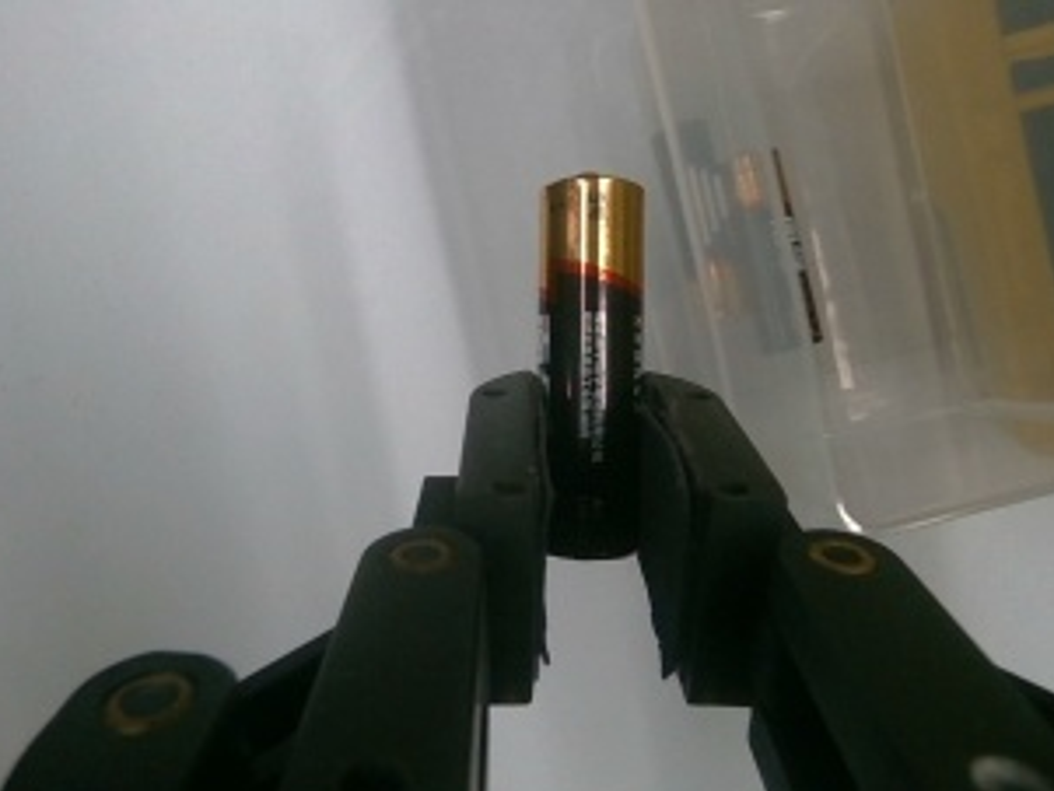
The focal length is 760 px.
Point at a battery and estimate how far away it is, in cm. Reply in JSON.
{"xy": [593, 201], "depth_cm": 9.4}
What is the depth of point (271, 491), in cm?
21.8
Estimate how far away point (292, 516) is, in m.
0.218
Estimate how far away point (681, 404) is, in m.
0.099
